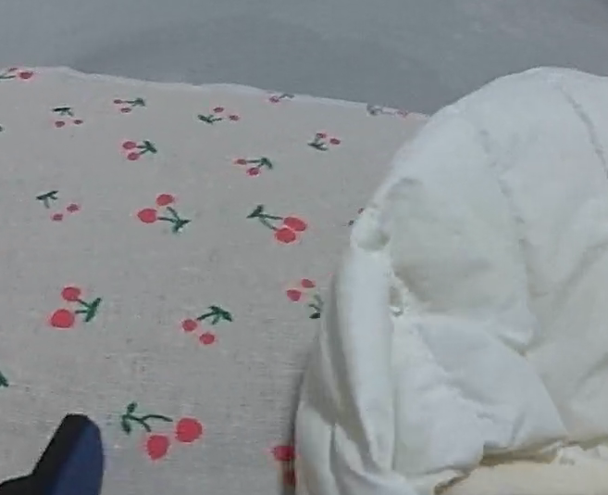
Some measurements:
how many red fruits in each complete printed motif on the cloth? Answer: two per motif
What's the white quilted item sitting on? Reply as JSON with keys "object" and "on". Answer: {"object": "white quilted item", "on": "cherry-print fabric"}
Give the depth of the spot at 315,69 relative to the camera. Answer: roughly 25.0 centimeters
The spot at 316,63: how much farther than the spot at 547,313? Answer: roughly 14.3 centimeters
In this image, which is closer: the spot at 281,181 or the white jacket at 582,349? Answer: the white jacket at 582,349
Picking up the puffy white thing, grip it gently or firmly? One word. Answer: Gently
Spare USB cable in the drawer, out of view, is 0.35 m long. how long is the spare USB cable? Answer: 0.35 m
